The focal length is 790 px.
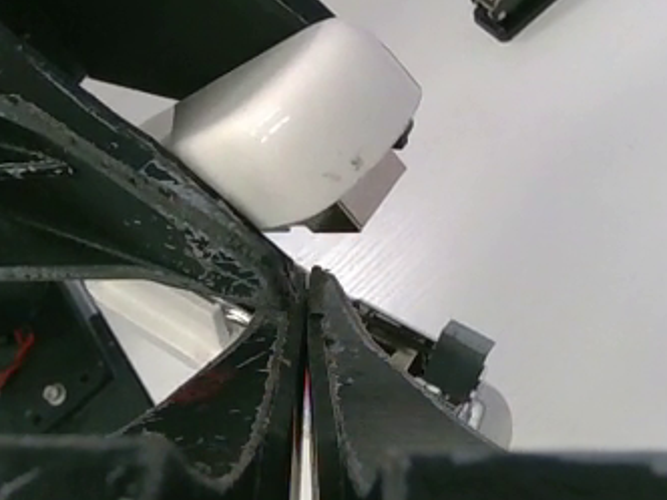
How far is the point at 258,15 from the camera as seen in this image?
121mm

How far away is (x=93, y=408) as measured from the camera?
0.505 metres

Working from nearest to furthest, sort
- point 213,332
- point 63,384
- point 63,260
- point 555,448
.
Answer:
point 63,260 < point 213,332 < point 555,448 < point 63,384

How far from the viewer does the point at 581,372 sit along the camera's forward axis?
416 mm

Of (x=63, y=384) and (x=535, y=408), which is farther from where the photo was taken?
(x=63, y=384)

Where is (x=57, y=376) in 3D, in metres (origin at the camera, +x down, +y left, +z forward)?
(0.081, 0.179, 0.516)

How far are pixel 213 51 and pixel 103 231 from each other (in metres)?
0.037

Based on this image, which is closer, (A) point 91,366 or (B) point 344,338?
(B) point 344,338

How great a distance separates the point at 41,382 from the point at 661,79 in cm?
42.9

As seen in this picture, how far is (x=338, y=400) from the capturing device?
0.089m

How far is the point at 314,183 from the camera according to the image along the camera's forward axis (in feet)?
0.324

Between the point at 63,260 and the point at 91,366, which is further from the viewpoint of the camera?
the point at 91,366

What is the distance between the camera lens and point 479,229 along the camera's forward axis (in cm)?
45.9

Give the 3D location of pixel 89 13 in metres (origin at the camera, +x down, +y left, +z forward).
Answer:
(-0.045, 0.046, 0.146)

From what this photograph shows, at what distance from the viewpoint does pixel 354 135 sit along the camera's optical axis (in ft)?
0.321

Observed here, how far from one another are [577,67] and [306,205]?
415 millimetres

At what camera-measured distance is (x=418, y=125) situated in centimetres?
49.5

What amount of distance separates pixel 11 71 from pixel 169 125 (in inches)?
0.92

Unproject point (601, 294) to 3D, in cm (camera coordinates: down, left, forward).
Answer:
(2.3, -14.3, 42.5)

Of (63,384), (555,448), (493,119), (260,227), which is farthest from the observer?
(63,384)

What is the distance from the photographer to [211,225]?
0.342 ft

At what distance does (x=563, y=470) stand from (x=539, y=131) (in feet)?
1.488

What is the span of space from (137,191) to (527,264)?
0.365 meters
